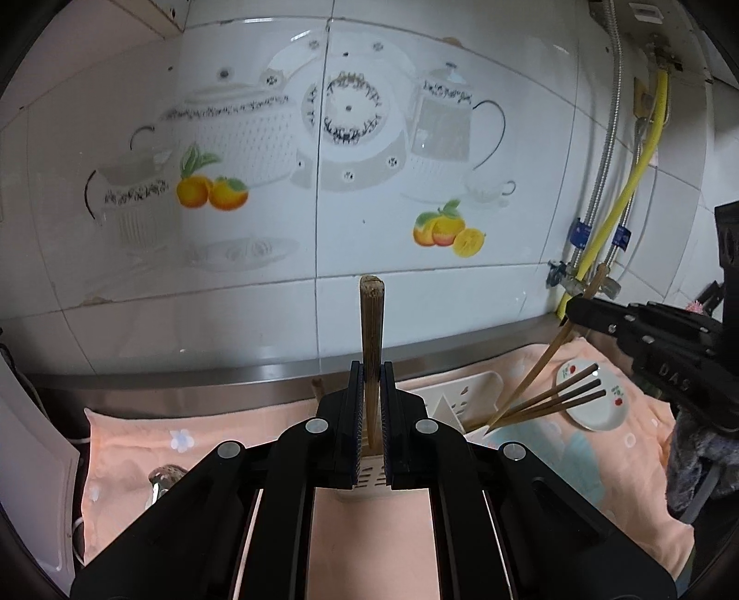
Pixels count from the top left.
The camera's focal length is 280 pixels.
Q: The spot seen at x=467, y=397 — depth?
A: about 31.4 centimetres
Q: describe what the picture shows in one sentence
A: A black gripper holds wooden chopsticks over a white slotted container on a peach cloth, in front of a white tiled wall decorated with fruit and teapots, with another black gripper at the right.
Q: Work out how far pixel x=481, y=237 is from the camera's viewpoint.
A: about 31.8 centimetres
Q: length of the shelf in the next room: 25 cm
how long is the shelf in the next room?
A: The shelf in the next room is 25 cm long.
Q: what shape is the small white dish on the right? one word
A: Round
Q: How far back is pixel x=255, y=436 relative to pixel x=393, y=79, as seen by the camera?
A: about 11.6 centimetres
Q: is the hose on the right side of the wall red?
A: No, it's yellow.
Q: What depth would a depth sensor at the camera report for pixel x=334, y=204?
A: about 24.5 centimetres
